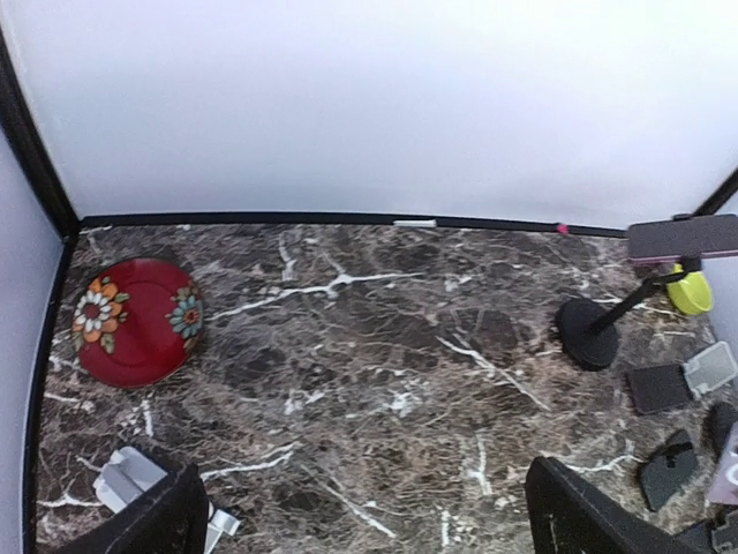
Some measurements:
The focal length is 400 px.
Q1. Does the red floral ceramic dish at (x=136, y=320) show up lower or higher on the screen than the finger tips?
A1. The red floral ceramic dish at (x=136, y=320) is higher in the photo.

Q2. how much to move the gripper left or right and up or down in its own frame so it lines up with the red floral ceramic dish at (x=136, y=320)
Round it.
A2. Go 25 cm to the left and 11 cm down.

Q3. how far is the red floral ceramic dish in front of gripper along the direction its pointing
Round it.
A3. Around 27 cm to go.

